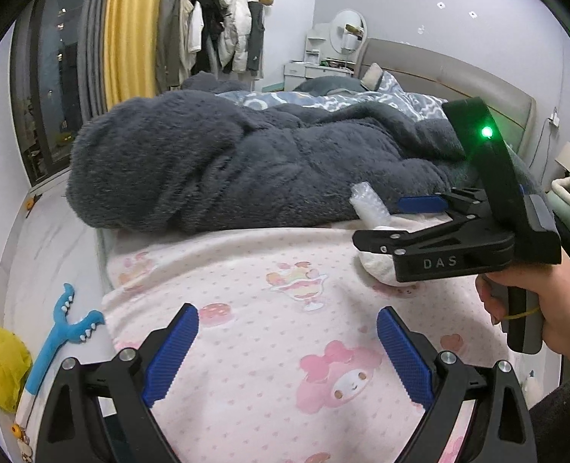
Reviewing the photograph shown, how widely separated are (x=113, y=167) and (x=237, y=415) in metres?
0.22

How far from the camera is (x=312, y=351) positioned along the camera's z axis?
156mm

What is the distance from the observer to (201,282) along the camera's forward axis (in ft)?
0.64

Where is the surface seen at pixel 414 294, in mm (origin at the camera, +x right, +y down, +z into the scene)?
(133, 63, 208)

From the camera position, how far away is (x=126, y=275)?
0.619 feet

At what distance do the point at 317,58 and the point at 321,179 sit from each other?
243.3 centimetres

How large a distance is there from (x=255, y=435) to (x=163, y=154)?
0.23 m

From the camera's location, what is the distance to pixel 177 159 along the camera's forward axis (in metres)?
0.19

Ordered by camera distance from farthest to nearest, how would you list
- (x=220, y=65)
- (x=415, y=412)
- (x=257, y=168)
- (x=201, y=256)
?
1. (x=220, y=65)
2. (x=257, y=168)
3. (x=201, y=256)
4. (x=415, y=412)

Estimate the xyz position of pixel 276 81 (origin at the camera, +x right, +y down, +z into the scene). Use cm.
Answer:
(-9.5, -155.9, 208.3)

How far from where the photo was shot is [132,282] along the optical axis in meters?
0.18

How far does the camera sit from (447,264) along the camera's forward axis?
0.11m

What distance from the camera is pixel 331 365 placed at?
14.7 cm

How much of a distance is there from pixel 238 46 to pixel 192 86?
1.40 m

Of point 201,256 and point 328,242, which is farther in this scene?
point 328,242

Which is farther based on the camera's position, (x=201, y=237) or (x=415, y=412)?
(x=201, y=237)

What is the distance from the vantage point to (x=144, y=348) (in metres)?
0.07
